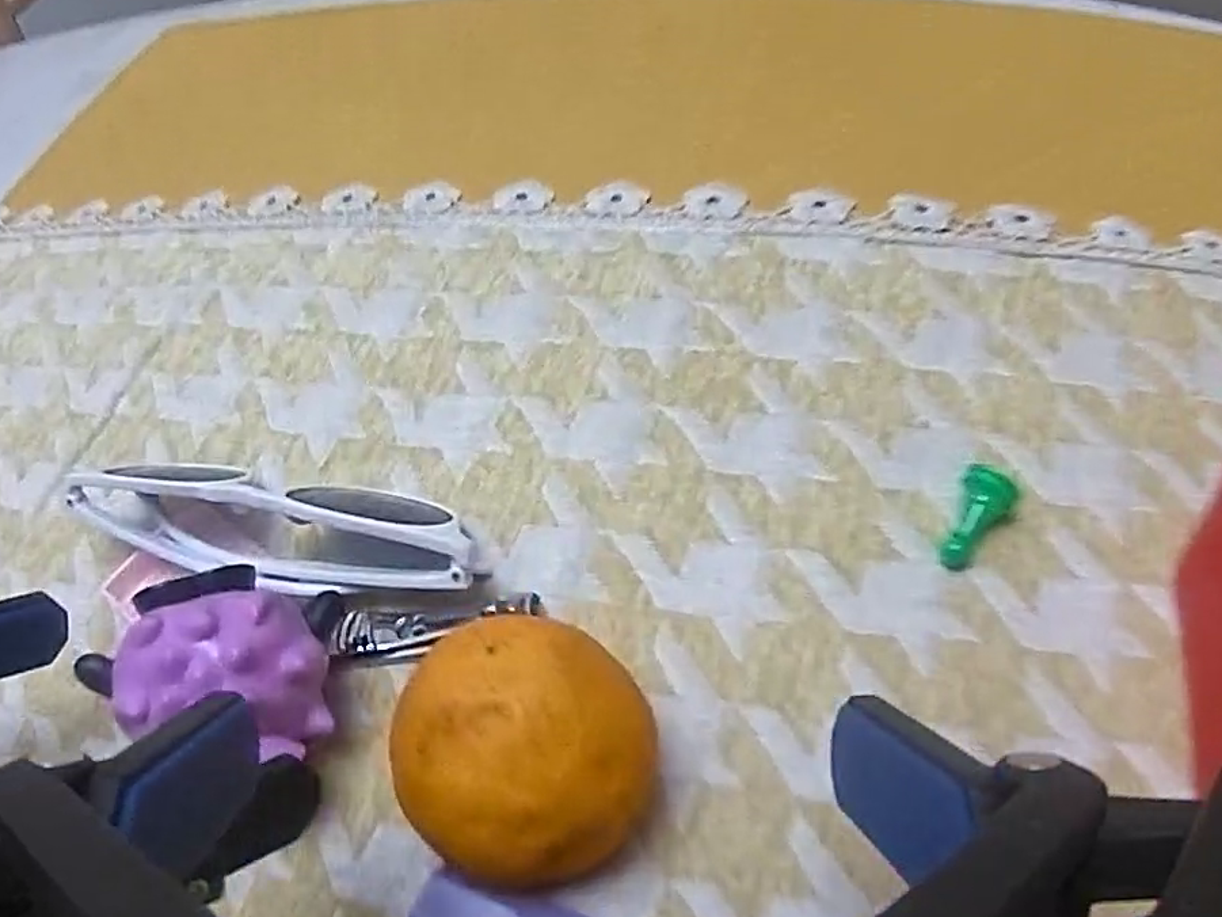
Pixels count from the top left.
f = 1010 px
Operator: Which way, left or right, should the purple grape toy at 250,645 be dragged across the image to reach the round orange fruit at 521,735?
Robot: Right
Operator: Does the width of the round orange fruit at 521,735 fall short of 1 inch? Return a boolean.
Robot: False
